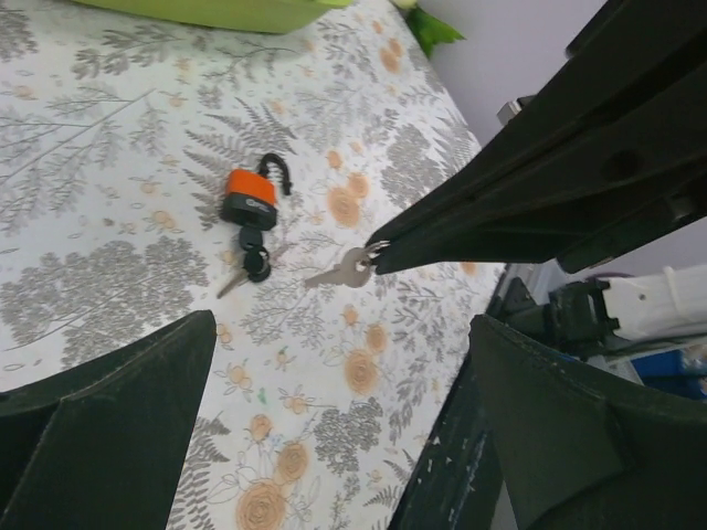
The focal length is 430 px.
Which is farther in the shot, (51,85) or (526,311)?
(526,311)

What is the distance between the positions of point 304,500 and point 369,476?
0.071 meters

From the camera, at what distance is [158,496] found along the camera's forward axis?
107 millimetres

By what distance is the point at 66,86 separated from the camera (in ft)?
1.006

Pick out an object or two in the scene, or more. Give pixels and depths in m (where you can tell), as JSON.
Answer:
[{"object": "plain silvery key", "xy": [345, 268]}, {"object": "orange padlock", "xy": [249, 198], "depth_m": 0.354}]

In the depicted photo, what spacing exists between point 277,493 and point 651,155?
317mm

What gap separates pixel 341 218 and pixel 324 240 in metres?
0.039

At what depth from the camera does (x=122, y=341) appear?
0.283 meters

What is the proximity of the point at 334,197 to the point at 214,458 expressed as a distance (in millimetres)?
272

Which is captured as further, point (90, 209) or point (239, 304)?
point (239, 304)

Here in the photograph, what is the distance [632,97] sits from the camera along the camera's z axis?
120 mm

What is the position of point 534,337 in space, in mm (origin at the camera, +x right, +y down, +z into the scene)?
(248, 90, 566)

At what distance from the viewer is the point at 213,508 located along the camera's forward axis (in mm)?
290

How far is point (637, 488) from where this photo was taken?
0.064m

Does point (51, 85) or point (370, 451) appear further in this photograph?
point (370, 451)

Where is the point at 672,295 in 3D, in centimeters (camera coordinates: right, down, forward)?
(33.7, 2.7, 44.1)

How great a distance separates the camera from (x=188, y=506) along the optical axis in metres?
0.281

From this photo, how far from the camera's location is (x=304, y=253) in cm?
40.8
